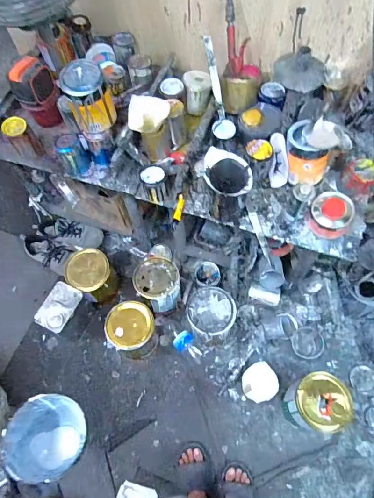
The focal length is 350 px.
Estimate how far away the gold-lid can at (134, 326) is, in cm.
124.2
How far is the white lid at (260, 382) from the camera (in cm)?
117.5
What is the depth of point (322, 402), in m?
1.036
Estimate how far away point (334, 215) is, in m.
0.839
